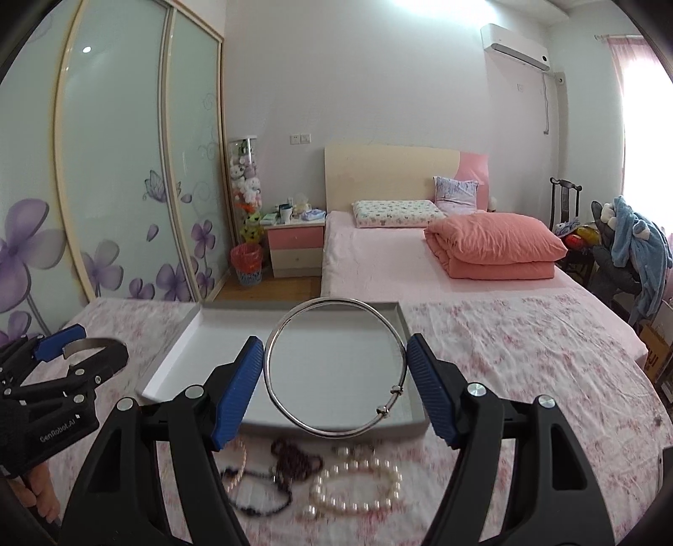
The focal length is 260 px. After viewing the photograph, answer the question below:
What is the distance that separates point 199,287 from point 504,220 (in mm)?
1964

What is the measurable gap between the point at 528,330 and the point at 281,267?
1922 mm

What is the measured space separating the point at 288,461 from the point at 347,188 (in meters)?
2.10

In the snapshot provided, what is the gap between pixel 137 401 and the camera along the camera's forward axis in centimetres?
23.4

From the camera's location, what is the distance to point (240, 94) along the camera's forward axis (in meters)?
1.78

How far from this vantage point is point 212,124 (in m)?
1.73

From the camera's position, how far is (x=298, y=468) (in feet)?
0.60

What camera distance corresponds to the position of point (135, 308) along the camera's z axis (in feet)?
1.42

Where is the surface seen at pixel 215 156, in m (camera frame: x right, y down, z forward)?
(-1.013, -0.978, 1.848)

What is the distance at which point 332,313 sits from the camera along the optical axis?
15.50 inches

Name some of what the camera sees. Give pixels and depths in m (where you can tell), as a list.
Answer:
- floral sheet [526,336]: 0.325 m
- thin bangle [337,368]
- tray [295,366]: 0.315 m

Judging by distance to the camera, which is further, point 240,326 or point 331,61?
point 331,61

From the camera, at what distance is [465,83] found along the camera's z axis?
1.70 meters

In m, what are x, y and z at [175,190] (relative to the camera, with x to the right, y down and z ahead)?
(-0.990, -0.509, 1.318)

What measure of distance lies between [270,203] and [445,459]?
229.0cm

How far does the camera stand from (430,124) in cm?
190.2

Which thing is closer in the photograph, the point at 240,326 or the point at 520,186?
the point at 240,326

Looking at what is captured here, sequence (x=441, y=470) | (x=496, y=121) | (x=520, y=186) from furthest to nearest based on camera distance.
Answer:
(x=520, y=186)
(x=496, y=121)
(x=441, y=470)
